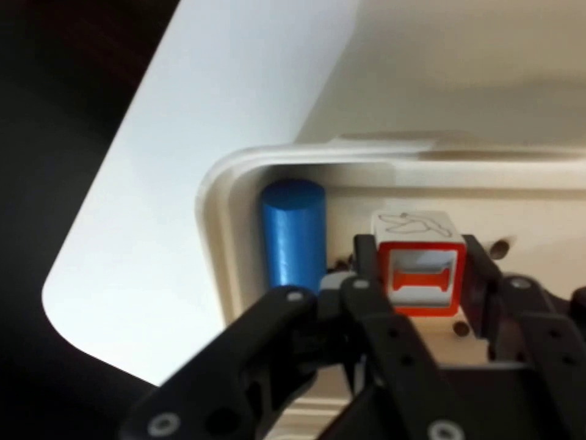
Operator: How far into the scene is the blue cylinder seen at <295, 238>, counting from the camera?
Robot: Around 197 mm
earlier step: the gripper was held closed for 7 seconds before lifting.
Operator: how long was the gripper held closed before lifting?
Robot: 7 seconds
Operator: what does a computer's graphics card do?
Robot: it handles drawing images and video so they can show up on the screen.
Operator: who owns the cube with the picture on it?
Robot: i can't tell who owns it just from the photo.
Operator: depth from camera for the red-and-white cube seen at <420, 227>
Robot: Around 160 mm
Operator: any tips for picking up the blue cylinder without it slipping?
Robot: grip it evenly on both sides
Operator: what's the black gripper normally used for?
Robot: grabbing and moving things
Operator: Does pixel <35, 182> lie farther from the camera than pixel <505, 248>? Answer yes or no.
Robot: Yes
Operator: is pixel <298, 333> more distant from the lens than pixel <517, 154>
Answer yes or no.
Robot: No
